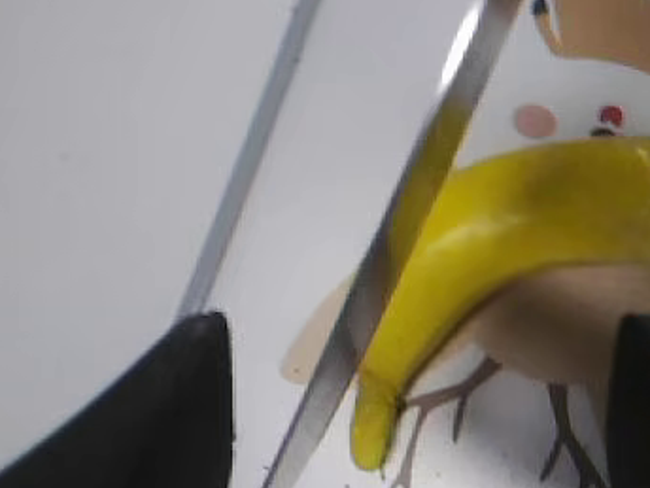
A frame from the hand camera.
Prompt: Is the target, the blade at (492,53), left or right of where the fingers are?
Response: Right, no doubt.

